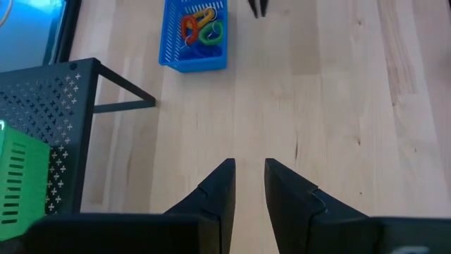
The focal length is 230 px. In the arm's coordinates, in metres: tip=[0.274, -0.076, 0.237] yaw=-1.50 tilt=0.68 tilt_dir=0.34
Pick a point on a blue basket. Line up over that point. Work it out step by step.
Blue basket: pixel (170, 32)
Where the gripper would land: (270, 190)
Offset right in the picture ≈ -0.157 m
Offset up in the picture ≈ 0.270 m
Picture right, in the arm's axes = (cos(yaw), sin(yaw)) = (cos(-1.50), sin(-1.50)) = (0.071, -0.997)
Picture up, in the arm's axes = (-sin(yaw), cos(yaw)) = (0.997, 0.071)
Move = offset right × picture right + offset up × picture up = -0.157 × (0.071, -0.997) + 0.270 × (0.997, 0.071) = (0.258, 0.176) m
Target = tip + move = (0.274, -0.076) + (0.258, 0.176) = (0.532, 0.100) m
Distance to move = √(0.258² + 0.176²) = 0.312 m
Lined up before the move (within 0.02 m)? 0.312 ≥ 0.02, so no
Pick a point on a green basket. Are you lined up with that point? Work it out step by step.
Green basket: pixel (24, 152)
Where the gripper would land: (270, 190)
Offset right in the picture ≈ -0.235 m
Offset up in the picture ≈ 0.032 m
Picture right, in the arm's axes = (cos(yaw), sin(yaw)) = (cos(-1.50), sin(-1.50)) = (0.071, -0.997)
Picture up, in the arm's axes = (-sin(yaw), cos(yaw)) = (0.997, 0.071)
Move = offset right × picture right + offset up × picture up = -0.235 × (0.071, -0.997) + 0.032 × (0.997, 0.071) = (0.015, 0.237) m
Target = tip + move = (0.274, -0.076) + (0.015, 0.237) = (0.289, 0.161) m
Distance to move = √(0.015² + 0.237²) = 0.237 m
Lined up (within 0.02 m)? 0.237 ≥ 0.02, so no
